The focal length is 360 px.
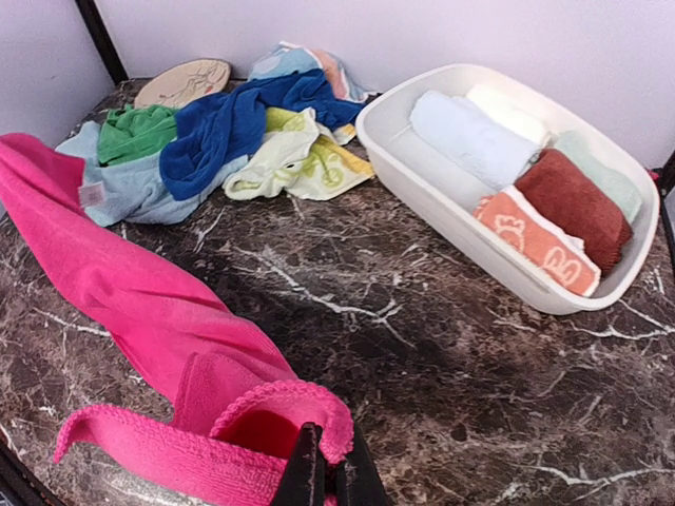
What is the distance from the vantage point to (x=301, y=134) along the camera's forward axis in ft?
1.467

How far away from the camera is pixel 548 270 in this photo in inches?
11.52

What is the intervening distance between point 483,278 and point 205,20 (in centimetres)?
64.3

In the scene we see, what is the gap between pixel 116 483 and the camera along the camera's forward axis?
0.888 feet

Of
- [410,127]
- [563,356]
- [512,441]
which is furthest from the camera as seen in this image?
[410,127]

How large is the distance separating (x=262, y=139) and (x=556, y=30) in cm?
45.4

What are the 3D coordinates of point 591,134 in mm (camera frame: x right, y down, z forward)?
(358, -162, 382)

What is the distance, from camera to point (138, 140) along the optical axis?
18.51 inches

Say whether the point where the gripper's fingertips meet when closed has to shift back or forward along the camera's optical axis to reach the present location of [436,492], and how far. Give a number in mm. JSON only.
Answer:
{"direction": "forward", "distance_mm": 166}

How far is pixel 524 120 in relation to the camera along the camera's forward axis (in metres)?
0.419

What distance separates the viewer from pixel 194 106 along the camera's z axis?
20.04 inches

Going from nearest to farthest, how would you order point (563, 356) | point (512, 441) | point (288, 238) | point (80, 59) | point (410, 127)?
point (512, 441) → point (563, 356) → point (288, 238) → point (410, 127) → point (80, 59)

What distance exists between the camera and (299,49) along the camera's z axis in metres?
0.497

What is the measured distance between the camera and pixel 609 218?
0.315 metres

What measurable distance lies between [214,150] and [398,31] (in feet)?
1.097

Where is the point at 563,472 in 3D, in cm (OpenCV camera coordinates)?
(22.4, 20.8, 24.9)

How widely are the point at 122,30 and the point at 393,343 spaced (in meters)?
0.833

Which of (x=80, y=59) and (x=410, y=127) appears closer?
(x=410, y=127)

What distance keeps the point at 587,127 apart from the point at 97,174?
2.409 ft

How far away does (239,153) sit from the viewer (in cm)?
44.2

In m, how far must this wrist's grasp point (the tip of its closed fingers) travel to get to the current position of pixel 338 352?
0.249

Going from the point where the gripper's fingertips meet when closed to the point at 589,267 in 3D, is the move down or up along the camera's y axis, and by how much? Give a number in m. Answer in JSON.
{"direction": "up", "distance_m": 0.039}

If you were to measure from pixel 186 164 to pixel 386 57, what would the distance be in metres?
0.357

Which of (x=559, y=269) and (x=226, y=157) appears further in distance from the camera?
(x=226, y=157)

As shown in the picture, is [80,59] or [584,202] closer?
[584,202]

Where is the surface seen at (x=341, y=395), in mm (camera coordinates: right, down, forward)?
(12, 131, 316)

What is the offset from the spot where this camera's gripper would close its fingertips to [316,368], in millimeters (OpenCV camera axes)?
(-11, 57, 238)
